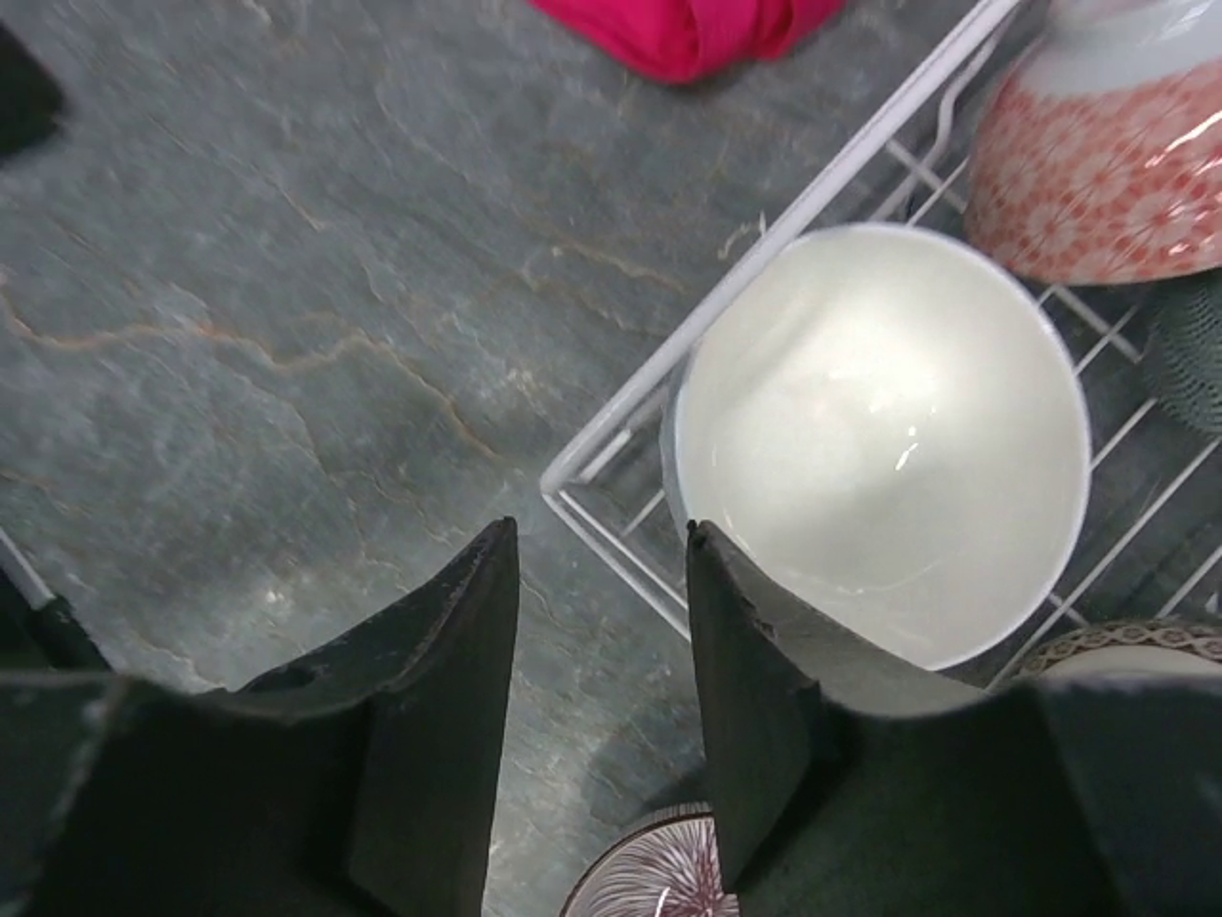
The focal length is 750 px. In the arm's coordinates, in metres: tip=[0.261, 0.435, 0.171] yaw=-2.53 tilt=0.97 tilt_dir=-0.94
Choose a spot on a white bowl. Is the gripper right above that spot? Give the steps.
White bowl: pixel (881, 428)
Where the gripper would land: (614, 533)
Gap right in the picture ~ 0.085 m
Gap up in the picture ~ 0.034 m
Picture right, in the arm's axes = (cos(yaw), sin(yaw)) = (cos(-2.53), sin(-2.53)) = (-0.819, -0.574)
Picture up, in the arm's axes = (-sin(yaw), cos(yaw)) = (0.574, -0.819)
Move = gap right * picture right + gap up * picture up = 0.085 * (-0.819, -0.574) + 0.034 * (0.574, -0.819) = (-0.050, -0.077) m
New position = tip + move = (0.261, 0.435) + (-0.050, -0.077) = (0.211, 0.358) m
Length of the move = sqrt((-0.050)**2 + (-0.077)**2) = 0.092 m
Lined up (within 0.02 m)? 0.092 >= 0.02, so no
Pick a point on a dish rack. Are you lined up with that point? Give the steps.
Dish rack: pixel (1148, 554)
Where the gripper would land: (614, 533)
Gap right in the picture ~ 0.216 m
Gap up in the picture ~ -0.009 m
Picture right, in the arm's axes = (cos(yaw), sin(yaw)) = (cos(-2.53), sin(-2.53)) = (-0.819, -0.574)
Picture up, in the arm's axes = (-sin(yaw), cos(yaw)) = (0.574, -0.819)
Move = gap right * picture right + gap up * picture up = 0.216 * (-0.819, -0.574) + (-0.009) * (0.574, -0.819) = (-0.182, -0.117) m
New position = tip + move = (0.261, 0.435) + (-0.182, -0.117) = (0.079, 0.318) m
Length of the move = sqrt((-0.182)**2 + (-0.117)**2) = 0.216 m
Lined up (within 0.02 m)? 0.216 >= 0.02, so no
